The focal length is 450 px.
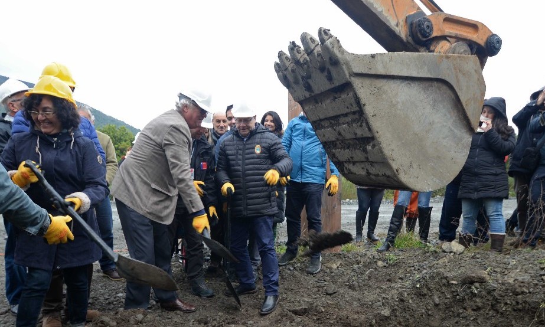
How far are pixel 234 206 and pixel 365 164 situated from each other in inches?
65.4

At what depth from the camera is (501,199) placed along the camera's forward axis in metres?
4.32

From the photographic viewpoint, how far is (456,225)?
190 inches

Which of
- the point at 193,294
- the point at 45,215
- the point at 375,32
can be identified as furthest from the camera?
the point at 193,294

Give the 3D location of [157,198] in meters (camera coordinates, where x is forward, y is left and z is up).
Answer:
(3.41, 0.88, -0.27)

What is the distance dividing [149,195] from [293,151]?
6.07 feet

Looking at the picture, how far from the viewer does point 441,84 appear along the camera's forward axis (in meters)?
2.63

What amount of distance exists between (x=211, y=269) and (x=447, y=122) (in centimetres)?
301

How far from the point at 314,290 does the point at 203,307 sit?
3.50ft

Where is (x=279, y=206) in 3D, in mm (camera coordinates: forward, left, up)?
(4934, -78, -478)

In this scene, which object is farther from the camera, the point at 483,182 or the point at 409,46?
the point at 483,182

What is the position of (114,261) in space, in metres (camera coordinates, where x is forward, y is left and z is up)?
(2.78, 0.98, -0.61)

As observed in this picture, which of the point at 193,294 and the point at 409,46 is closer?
the point at 409,46

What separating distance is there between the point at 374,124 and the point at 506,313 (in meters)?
1.86

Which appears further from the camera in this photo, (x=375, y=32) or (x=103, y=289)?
(x=103, y=289)

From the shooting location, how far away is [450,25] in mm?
2824

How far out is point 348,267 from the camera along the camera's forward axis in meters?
4.70

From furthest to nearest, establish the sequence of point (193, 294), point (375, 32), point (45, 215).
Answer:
point (193, 294)
point (375, 32)
point (45, 215)

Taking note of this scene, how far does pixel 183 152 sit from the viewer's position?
3338 millimetres

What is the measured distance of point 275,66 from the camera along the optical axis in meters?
3.00

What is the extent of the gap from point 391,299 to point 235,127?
6.75ft

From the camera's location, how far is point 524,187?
15.9ft

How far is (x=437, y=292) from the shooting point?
11.9ft
